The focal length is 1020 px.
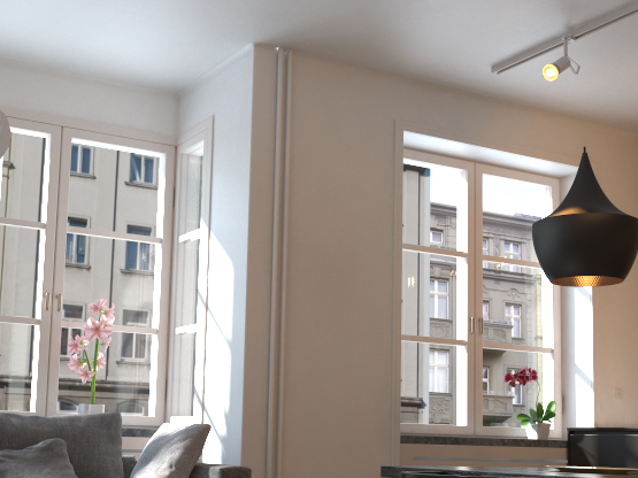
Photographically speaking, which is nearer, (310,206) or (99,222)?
(310,206)

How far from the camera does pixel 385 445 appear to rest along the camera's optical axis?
17.5 ft

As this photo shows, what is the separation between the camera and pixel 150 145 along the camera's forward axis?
5937 mm

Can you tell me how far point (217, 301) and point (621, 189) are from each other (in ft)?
9.28

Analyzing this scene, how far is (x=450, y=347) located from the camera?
5967cm

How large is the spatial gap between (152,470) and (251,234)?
4.37ft

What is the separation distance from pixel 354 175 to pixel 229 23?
1.06 m

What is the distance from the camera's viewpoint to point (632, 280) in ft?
21.4

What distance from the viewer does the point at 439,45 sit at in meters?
5.30

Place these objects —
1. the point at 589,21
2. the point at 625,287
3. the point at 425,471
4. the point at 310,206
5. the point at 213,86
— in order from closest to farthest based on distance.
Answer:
the point at 425,471
the point at 589,21
the point at 310,206
the point at 213,86
the point at 625,287

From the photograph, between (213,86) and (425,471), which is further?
(213,86)

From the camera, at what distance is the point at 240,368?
4999 millimetres

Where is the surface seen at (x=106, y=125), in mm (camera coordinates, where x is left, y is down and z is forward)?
(1215, -644, 5808)

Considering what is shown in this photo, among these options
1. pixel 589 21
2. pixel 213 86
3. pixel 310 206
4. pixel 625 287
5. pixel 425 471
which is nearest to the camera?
pixel 425 471

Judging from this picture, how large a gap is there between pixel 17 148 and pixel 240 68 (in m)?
52.8

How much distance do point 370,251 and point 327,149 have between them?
0.59m

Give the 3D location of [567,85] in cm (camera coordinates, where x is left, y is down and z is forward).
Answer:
(-139, -86, 585)

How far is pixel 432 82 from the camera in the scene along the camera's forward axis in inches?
229

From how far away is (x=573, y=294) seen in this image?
6419 millimetres

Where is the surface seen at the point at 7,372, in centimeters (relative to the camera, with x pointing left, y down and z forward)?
(1654, 710, 5300)

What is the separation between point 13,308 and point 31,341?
2.06 m

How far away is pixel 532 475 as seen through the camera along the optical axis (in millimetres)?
3307

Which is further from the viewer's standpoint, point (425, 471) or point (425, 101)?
point (425, 101)
